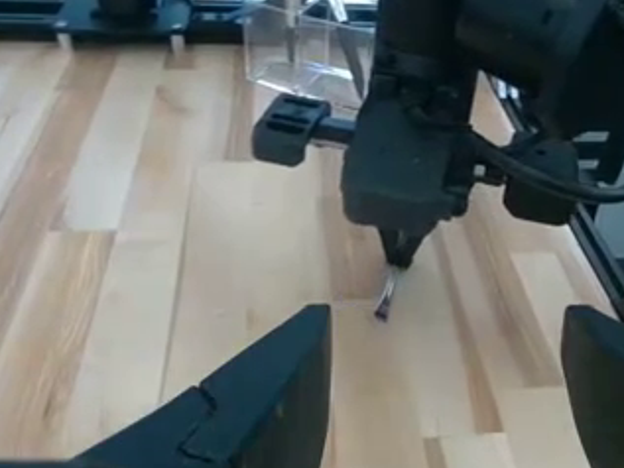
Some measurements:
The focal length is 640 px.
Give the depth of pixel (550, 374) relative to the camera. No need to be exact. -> Around 353 millimeters.
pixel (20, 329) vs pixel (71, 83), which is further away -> Pixel (71, 83).
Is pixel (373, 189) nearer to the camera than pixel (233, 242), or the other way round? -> Pixel (373, 189).
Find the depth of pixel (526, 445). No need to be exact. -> Around 320 millimeters.
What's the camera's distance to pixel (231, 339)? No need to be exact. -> Around 376 millimeters.
